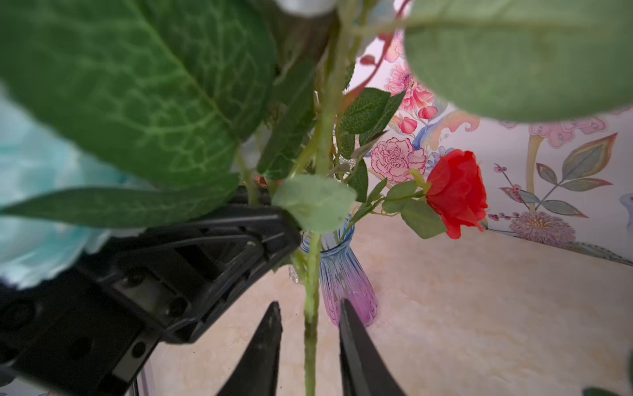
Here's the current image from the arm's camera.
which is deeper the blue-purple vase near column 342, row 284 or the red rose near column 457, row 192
blue-purple vase
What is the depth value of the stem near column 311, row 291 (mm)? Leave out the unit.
80
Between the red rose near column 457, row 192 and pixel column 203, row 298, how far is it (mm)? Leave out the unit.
276
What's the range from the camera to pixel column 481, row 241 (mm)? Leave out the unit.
501
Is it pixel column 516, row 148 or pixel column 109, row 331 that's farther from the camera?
pixel column 516, row 148
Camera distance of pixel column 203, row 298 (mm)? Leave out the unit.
94
